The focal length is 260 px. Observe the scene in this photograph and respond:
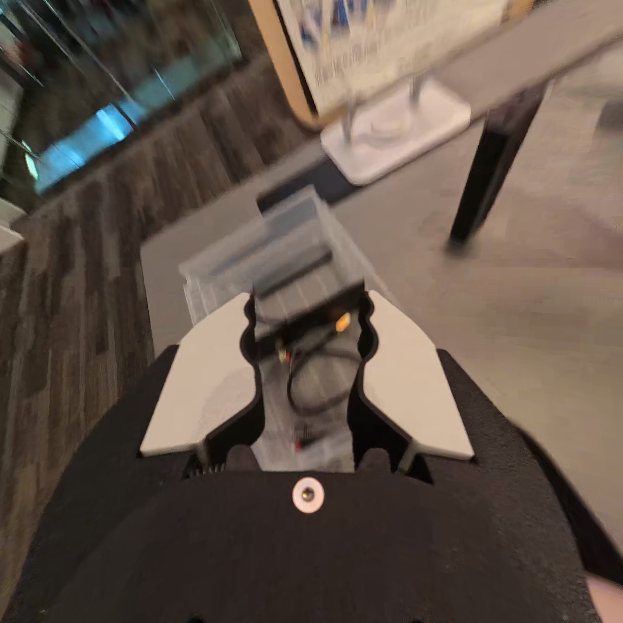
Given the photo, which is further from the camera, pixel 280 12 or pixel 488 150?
pixel 280 12

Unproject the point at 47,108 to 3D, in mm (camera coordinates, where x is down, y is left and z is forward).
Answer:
(-2622, 3420, 3383)

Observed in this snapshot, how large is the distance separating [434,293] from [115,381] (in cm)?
165.4

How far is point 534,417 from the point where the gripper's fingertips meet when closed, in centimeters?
29.3

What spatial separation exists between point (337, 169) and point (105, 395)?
5.321 feet

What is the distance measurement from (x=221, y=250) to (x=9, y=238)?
3151 mm

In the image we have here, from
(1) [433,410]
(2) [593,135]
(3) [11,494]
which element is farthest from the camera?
(3) [11,494]

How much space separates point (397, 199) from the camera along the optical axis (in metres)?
0.419

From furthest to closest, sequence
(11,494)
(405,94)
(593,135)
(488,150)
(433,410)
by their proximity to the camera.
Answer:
(11,494), (405,94), (593,135), (488,150), (433,410)

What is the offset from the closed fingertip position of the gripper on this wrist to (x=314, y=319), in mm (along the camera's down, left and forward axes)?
(19, -5, 195)

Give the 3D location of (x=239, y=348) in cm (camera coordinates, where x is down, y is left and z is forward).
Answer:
(1.3, 2.5, 8.9)

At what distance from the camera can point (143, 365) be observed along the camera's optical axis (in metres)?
1.380

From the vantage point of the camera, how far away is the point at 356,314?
370mm

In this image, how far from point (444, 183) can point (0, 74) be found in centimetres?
630.6

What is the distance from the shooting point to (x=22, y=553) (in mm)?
1213

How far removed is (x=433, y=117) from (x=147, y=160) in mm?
2446

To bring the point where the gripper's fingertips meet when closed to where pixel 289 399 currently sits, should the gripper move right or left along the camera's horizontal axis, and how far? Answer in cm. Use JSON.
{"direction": "left", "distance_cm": 2.8}

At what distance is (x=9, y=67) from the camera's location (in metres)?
3.344

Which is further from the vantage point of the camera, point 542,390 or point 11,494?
point 11,494

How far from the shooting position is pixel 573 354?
283 millimetres

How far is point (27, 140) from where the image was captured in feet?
10.384

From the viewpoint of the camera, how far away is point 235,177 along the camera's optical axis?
1703 millimetres

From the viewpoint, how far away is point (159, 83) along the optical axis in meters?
2.498

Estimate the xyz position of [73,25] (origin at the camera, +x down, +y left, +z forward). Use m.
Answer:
(-4.160, 3.457, 3.802)

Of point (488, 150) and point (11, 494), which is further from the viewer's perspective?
point (11, 494)

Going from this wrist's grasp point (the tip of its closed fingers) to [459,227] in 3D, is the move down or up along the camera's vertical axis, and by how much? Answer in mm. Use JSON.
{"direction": "up", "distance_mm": 102}

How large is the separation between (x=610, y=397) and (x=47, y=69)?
6.548 metres
